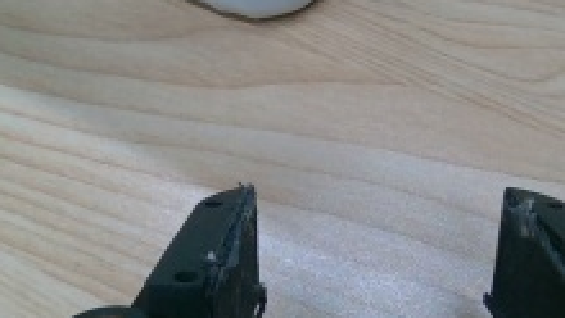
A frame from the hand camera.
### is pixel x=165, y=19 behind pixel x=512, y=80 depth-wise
Yes

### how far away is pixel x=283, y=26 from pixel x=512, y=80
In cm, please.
6.7

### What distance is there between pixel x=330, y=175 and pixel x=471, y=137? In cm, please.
3.7

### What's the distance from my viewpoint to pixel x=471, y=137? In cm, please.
13.7

